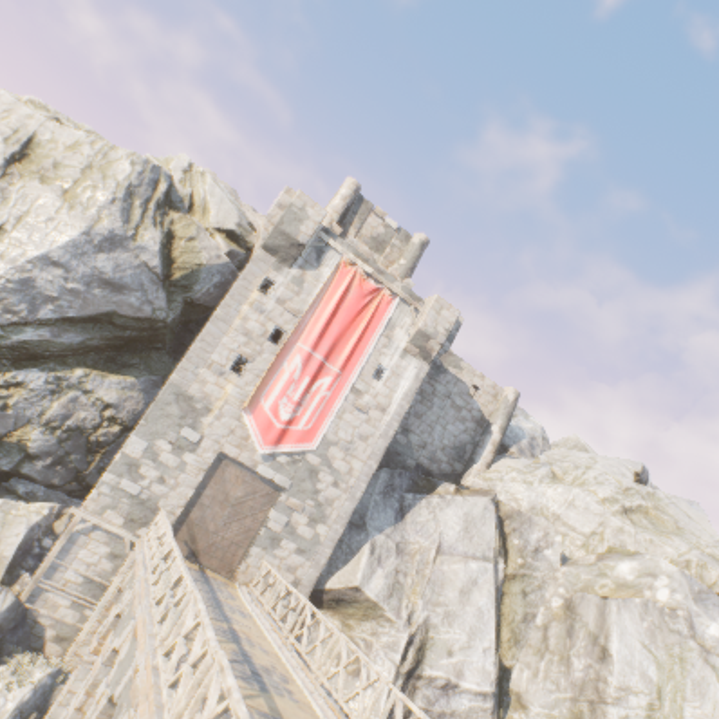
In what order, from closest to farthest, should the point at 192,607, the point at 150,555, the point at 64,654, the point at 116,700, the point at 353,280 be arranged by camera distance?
1. the point at 192,607
2. the point at 116,700
3. the point at 150,555
4. the point at 64,654
5. the point at 353,280

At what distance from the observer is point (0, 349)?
20.9 metres

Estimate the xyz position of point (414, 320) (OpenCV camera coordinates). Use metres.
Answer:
(2.62, -1.74, 26.29)

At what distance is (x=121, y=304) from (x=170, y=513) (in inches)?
321

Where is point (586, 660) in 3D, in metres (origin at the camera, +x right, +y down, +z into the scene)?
(8.94, 11.82, 21.60)

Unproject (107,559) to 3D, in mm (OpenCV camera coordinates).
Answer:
(-8748, 7064, 21067)

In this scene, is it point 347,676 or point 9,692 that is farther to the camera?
point 347,676

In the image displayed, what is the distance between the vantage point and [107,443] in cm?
2298

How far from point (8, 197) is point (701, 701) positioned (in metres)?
30.7

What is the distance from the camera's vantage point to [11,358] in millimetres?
21295

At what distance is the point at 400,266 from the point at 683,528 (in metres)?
20.2

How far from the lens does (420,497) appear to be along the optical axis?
2740 cm

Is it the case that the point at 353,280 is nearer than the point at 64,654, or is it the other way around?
the point at 64,654

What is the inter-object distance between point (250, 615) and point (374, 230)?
69.1ft

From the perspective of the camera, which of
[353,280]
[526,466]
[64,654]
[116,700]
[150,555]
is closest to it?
[116,700]

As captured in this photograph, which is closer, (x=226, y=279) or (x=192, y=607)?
(x=192, y=607)

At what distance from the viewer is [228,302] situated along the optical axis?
23550 mm

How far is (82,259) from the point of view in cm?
2207

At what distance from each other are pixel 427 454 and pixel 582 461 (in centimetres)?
935

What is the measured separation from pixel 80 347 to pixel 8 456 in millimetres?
4447

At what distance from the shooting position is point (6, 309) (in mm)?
20631

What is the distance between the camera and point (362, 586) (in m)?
23.6

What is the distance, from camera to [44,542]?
70.7 ft
